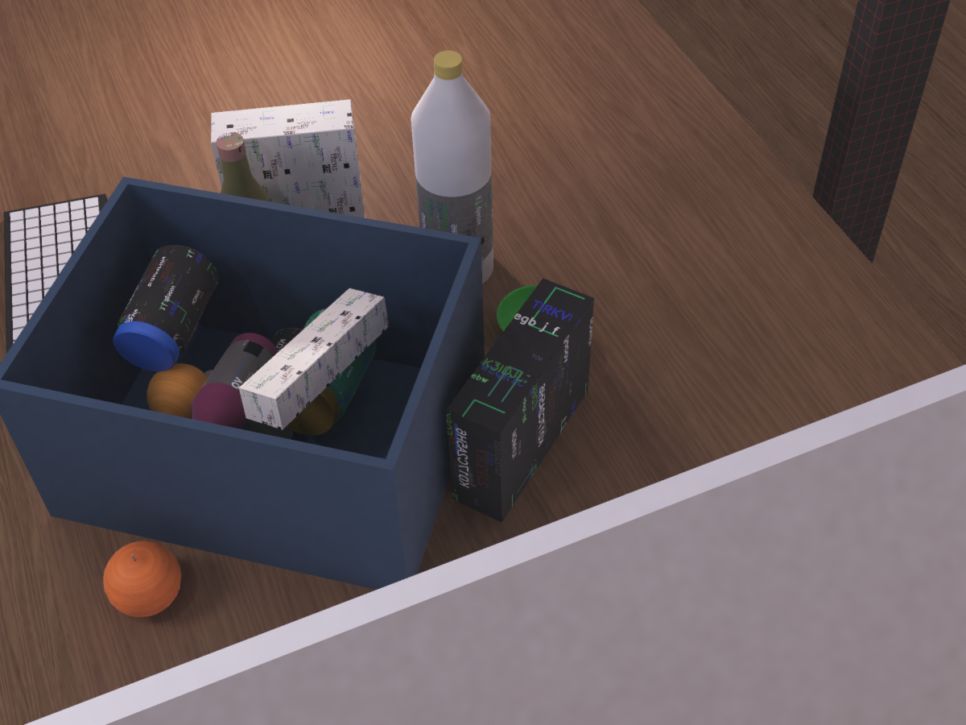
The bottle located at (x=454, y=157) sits 1.42 m from the camera.
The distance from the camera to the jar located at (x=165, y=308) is 1.33 m.
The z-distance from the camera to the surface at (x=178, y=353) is 1.34 m.
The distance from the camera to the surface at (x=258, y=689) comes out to 0.82 m.
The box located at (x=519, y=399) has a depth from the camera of 1.27 m.
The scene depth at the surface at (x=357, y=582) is 1.31 m.
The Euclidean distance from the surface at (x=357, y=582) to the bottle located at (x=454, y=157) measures 0.47 m.
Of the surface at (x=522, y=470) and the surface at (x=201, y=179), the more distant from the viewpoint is the surface at (x=201, y=179).
